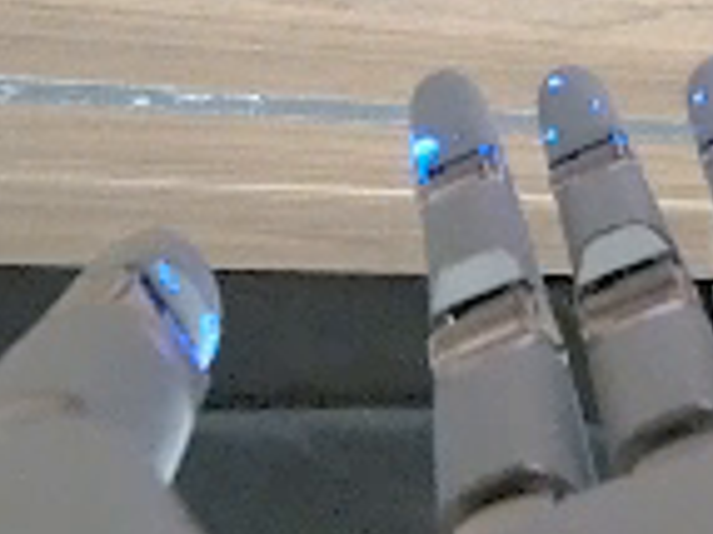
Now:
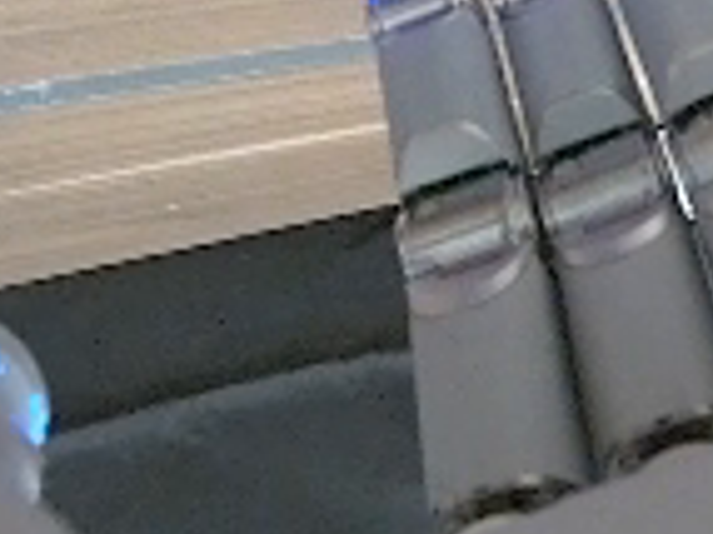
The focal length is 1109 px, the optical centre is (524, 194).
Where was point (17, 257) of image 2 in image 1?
[195, 244]
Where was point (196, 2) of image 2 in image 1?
[397, 54]
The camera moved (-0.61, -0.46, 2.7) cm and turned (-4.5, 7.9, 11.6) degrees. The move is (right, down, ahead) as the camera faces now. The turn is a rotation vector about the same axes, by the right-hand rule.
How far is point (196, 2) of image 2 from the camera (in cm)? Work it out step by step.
Match in image 1: (397, 54)
Lens distortion: small, but non-square pixels can throw off triangulation
Depth ~ 27.0 cm
